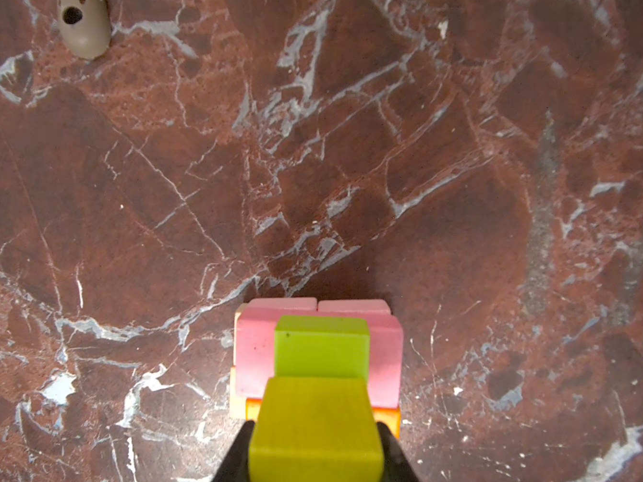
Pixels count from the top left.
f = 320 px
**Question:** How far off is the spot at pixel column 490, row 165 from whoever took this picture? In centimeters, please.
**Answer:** 15.2 centimeters

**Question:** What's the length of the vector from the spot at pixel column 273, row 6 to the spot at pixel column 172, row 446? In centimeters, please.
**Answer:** 21.1 centimeters

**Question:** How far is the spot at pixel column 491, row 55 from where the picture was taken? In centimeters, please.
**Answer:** 14.7 centimeters

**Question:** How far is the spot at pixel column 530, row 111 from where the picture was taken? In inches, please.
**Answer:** 5.9 inches

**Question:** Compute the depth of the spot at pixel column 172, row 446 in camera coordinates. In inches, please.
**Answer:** 6.7 inches

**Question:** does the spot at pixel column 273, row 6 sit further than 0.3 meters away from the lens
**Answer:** No

